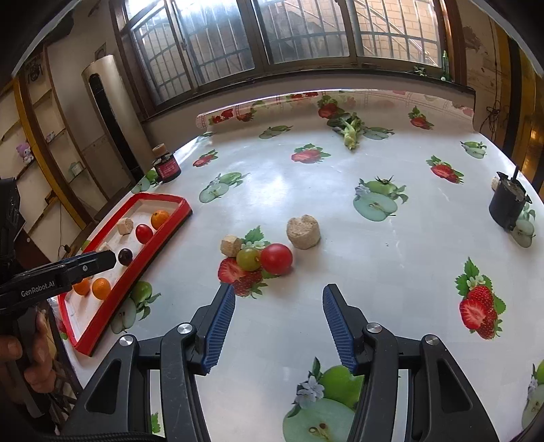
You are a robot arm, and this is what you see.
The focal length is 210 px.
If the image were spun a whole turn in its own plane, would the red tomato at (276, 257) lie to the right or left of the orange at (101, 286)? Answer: Right.
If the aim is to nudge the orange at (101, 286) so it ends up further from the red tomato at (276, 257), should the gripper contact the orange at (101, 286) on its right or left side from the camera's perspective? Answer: Right.
